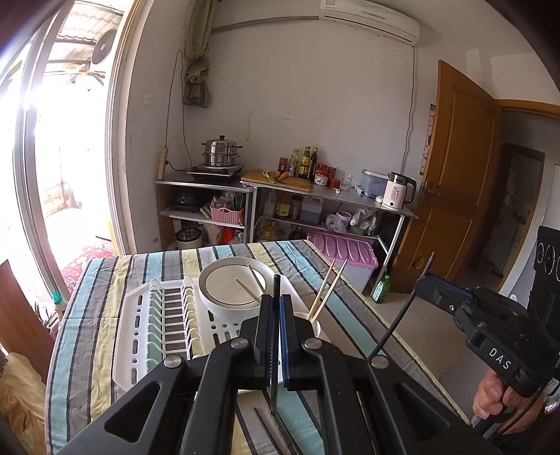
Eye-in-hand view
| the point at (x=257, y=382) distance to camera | 0.07 metres. |
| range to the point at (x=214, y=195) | 1.52 metres. |
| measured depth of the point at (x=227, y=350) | 0.08 metres. |
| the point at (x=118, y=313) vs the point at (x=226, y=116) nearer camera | The point at (x=118, y=313). |
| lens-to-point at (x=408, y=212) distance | 1.25 metres. |
